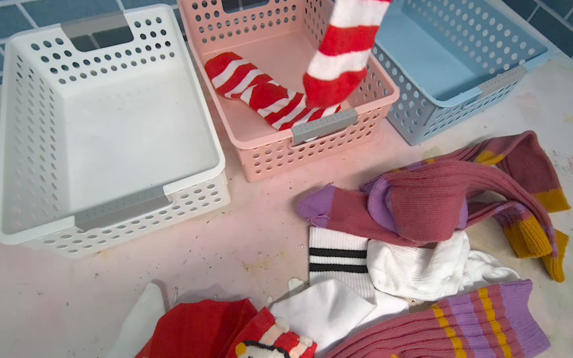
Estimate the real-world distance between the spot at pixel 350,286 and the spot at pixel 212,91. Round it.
0.26 metres
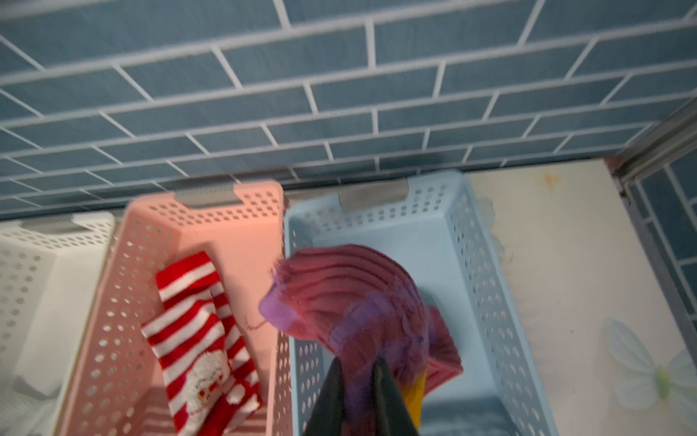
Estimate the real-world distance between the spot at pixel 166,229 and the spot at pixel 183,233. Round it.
0.03 metres
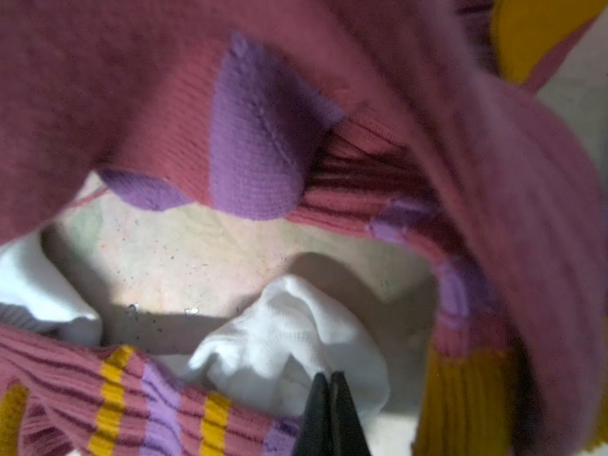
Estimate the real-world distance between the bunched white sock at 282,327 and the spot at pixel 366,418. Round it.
0.05 metres
